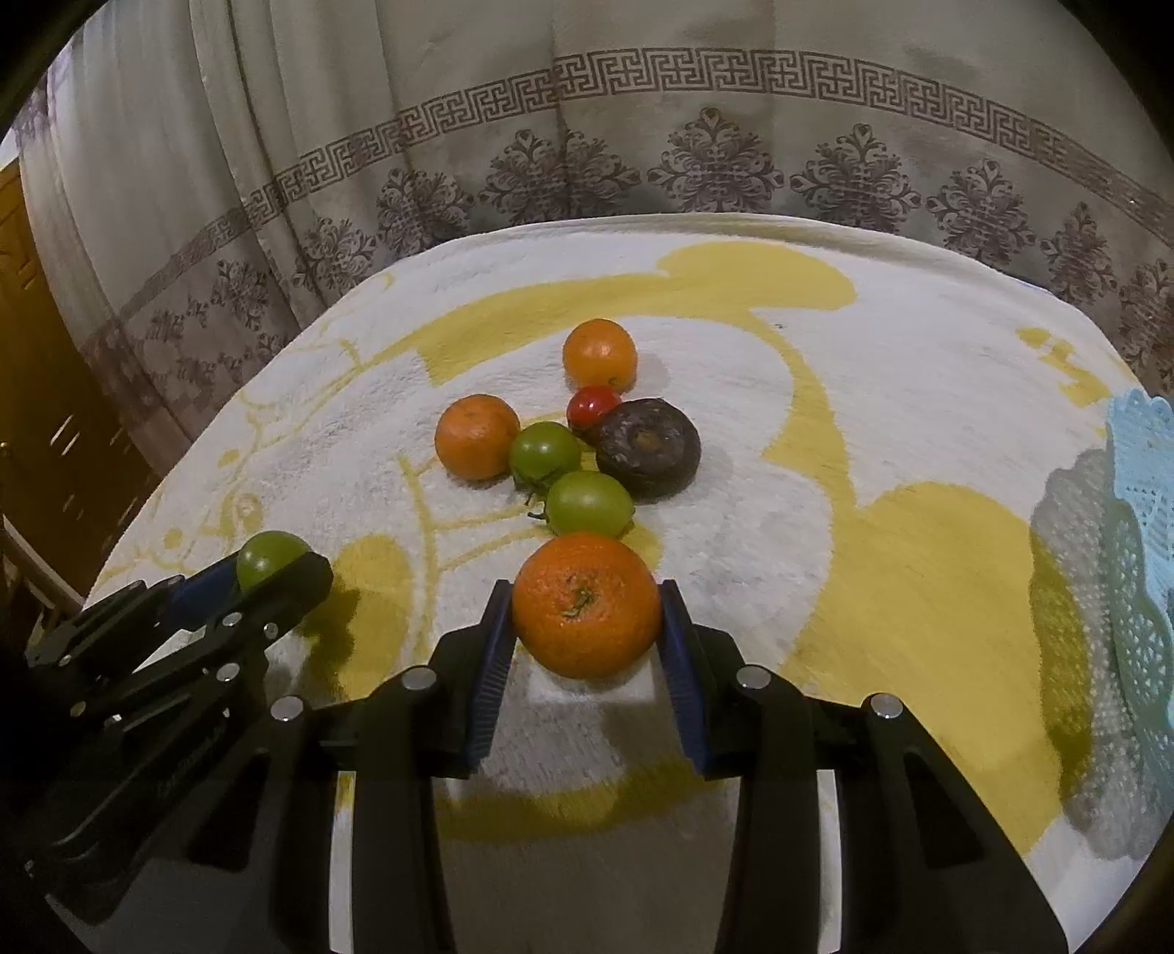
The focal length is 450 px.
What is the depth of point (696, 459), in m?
0.171
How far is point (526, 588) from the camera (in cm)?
10.6
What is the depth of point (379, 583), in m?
0.171
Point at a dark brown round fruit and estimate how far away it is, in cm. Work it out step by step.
Position in the image: (646, 442)
Opposite edges: (606, 414), (690, 480)
Apparent size = sqrt((690 - 606)^2 + (480 - 414)^2) = 107 px
Real size: about 4.2 cm
Distance = focal length * real size / apparent size = 450 * 4.2 / 107 = 17.7 cm
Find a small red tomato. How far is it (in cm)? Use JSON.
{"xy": [593, 402], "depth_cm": 19.2}
